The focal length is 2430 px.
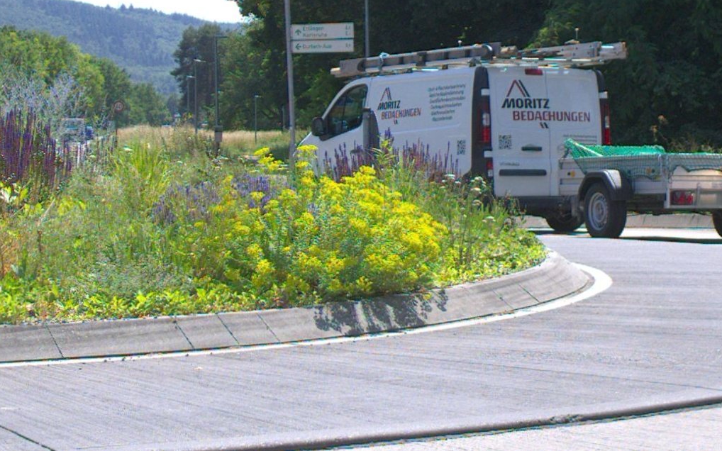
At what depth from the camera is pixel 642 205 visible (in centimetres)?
2489

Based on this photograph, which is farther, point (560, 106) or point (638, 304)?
point (560, 106)

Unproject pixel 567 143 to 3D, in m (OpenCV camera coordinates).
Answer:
(2.33, -0.92, 27.45)

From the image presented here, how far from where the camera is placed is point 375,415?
10.6 meters

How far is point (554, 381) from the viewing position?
11.8 meters

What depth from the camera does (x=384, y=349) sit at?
13263 mm

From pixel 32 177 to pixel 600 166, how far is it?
11.2 meters

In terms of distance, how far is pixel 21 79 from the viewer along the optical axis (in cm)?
2041

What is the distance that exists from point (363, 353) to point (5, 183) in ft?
8.28

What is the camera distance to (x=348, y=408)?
426 inches

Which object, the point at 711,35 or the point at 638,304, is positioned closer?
the point at 638,304

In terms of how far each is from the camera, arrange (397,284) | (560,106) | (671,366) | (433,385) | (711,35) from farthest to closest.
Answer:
(711,35) > (560,106) > (397,284) > (671,366) > (433,385)

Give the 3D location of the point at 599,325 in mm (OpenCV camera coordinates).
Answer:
(1410, 590, 14453)

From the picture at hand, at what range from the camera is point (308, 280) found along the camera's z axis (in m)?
13.9

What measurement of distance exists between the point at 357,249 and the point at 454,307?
729 mm

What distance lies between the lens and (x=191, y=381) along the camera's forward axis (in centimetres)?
1183

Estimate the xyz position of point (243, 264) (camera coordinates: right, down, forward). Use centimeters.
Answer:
(-68, 22, 1416)

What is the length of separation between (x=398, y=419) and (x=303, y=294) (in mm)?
3433

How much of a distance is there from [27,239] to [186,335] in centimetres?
209

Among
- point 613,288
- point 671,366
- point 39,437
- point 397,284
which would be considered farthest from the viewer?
point 613,288

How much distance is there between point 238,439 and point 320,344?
3.45 m

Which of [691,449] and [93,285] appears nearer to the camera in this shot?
[691,449]

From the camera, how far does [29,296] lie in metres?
13.5
